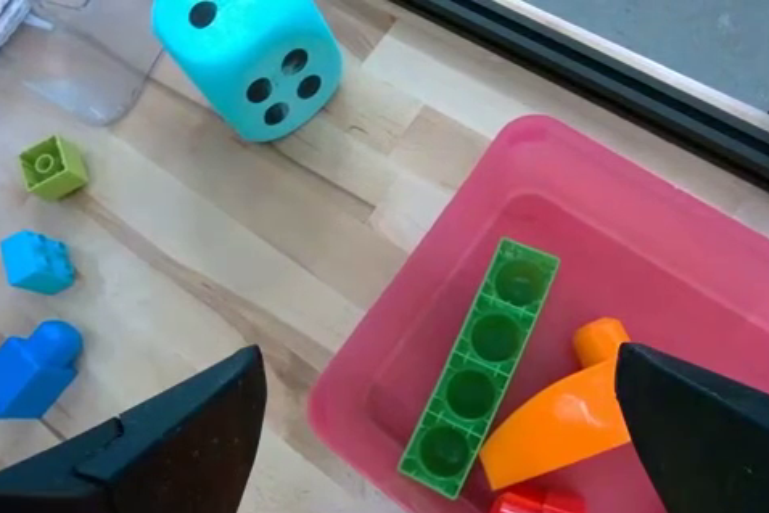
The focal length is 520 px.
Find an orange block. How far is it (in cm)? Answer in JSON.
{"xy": [565, 425], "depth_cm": 24.5}
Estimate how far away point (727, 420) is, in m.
0.075
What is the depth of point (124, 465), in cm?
6.1
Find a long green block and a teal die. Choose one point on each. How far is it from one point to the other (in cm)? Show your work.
Long green block: pixel (451, 428), depth ≈ 25.2 cm
Teal die: pixel (251, 47), depth ≈ 27.3 cm
Gap in the image plane ≈ 21.9 cm
Depth gap = 27.3 − 25.2 = 2.1 cm
Straight-line distance = √(gap in the image plane² + depth gap²) = √(21.9² + 2.1²) = 22.0 cm
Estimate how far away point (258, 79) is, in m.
0.289
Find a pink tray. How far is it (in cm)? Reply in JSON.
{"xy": [716, 296], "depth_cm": 28.2}
